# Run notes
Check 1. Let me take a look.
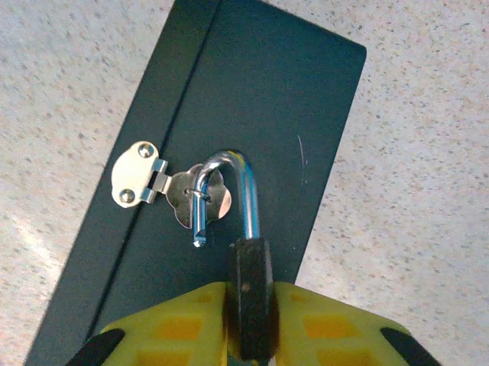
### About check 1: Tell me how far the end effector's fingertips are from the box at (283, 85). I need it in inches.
3.0 inches

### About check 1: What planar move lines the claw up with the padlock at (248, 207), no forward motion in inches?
0.0 inches left; 1.1 inches up

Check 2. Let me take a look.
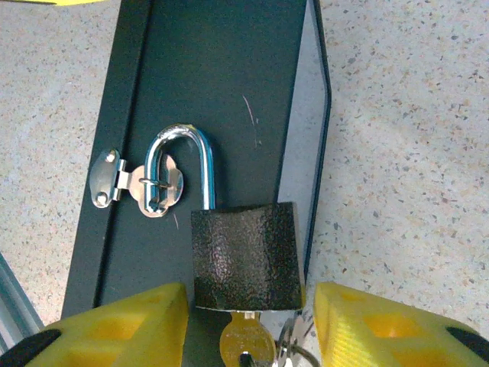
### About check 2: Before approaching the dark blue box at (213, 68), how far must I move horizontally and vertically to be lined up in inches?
0.5 inches left; 2.5 inches up

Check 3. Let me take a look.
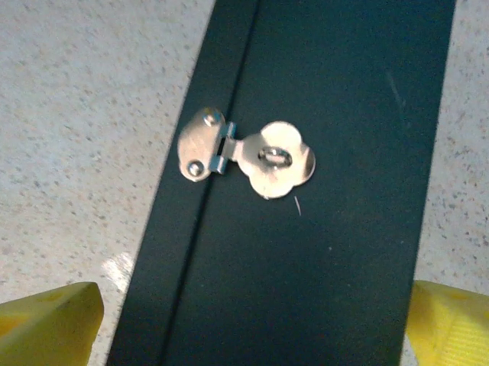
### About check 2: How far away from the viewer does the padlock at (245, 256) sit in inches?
3.2 inches

